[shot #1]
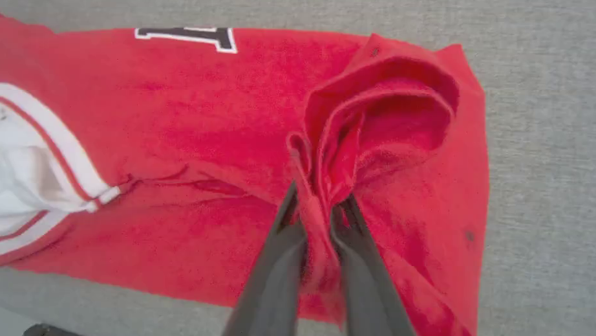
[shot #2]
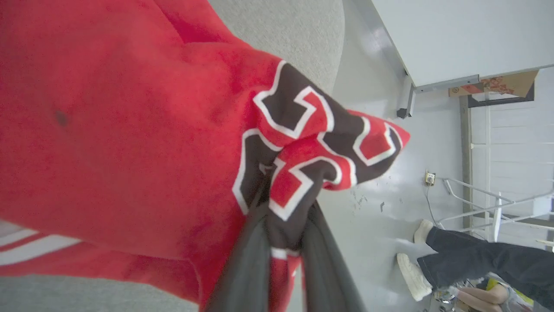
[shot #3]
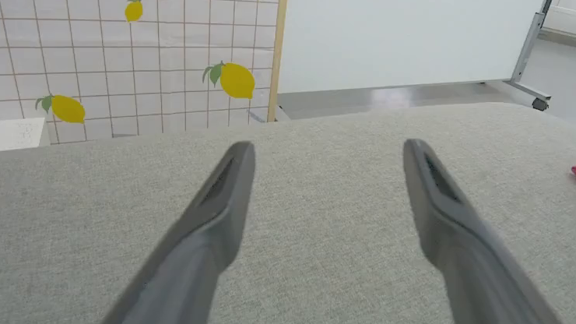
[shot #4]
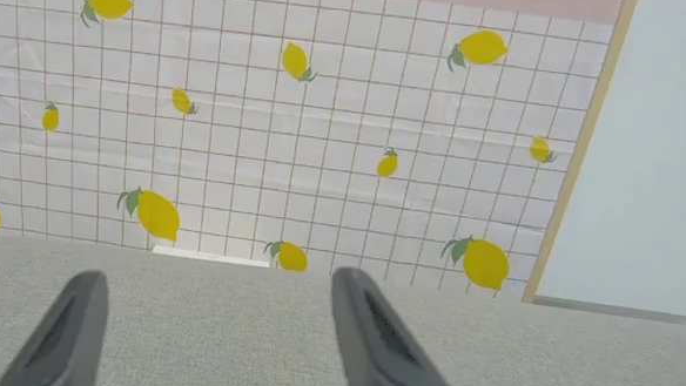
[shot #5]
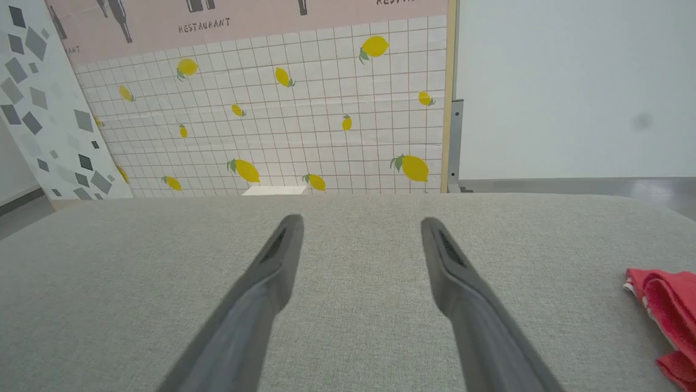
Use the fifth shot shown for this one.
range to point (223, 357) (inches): 2.5
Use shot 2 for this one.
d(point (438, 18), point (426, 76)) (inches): 13.6
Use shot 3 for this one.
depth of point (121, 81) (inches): 30.5
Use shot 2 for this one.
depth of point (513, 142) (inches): 88.3
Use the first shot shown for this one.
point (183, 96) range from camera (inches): 6.6
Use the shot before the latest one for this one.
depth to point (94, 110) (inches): 37.4
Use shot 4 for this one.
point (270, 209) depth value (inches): 40.8
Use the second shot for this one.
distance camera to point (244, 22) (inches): 7.3
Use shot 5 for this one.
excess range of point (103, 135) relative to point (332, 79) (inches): 10.8
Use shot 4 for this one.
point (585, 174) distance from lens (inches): 49.2
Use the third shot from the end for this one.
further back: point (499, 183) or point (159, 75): point (159, 75)
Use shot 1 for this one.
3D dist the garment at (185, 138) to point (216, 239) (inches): 2.1
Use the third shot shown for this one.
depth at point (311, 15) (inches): 40.9
